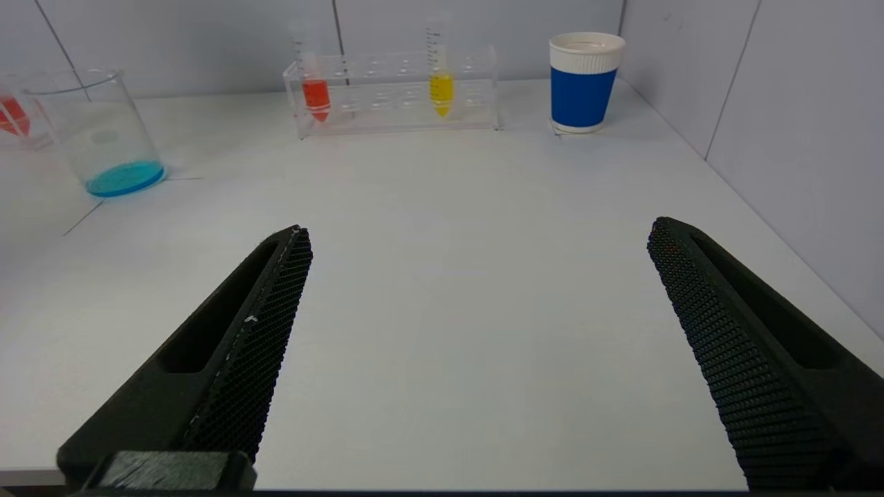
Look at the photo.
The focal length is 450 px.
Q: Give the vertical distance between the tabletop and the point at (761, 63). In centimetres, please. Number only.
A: 10.0
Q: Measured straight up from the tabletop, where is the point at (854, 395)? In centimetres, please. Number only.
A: 15.3
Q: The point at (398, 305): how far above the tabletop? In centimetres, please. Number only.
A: 0.0
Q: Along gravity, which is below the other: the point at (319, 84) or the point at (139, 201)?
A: point at (139, 201)
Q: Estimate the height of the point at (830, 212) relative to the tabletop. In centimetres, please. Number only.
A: 4.0
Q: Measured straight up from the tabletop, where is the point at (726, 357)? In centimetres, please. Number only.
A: 14.2
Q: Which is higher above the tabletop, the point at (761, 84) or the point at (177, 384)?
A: point at (177, 384)
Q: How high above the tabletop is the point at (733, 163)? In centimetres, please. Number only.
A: 1.8
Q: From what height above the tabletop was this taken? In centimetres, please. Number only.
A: 21.4
